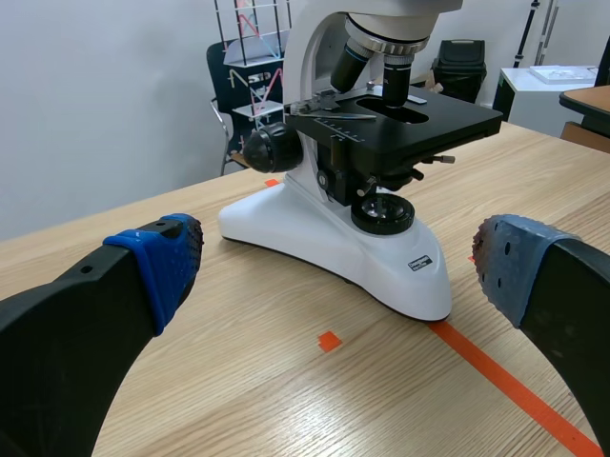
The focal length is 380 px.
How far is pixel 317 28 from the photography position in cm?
32.0

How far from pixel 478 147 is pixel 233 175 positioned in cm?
45.5

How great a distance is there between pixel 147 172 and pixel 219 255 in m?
1.097

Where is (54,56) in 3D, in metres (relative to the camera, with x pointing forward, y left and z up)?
(1.107, 0.756, 0.535)

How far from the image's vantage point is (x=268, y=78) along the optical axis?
1350 millimetres

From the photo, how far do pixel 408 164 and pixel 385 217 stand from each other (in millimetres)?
97

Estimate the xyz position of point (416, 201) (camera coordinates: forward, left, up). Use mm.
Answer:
(552, -159, 50)

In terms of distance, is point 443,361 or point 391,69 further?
point 443,361

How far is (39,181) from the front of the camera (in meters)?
1.217

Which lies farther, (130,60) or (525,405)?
(130,60)

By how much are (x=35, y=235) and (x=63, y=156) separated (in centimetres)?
86.4

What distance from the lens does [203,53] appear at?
53.87 inches

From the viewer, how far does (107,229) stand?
52.3cm

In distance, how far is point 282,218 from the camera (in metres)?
0.430

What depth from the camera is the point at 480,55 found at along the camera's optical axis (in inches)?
85.20

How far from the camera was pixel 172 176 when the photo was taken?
149.3 centimetres

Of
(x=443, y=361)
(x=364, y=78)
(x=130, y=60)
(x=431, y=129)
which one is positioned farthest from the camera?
(x=130, y=60)

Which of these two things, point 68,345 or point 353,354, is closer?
point 68,345

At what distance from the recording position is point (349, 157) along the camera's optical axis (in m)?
0.286

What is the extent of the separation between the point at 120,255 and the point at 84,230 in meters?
0.515

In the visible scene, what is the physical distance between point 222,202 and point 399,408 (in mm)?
390

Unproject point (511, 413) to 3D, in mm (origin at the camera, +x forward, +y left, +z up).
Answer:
(291, -159, -140)

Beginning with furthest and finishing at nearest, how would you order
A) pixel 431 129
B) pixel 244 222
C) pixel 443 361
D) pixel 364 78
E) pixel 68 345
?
pixel 244 222, pixel 364 78, pixel 443 361, pixel 431 129, pixel 68 345
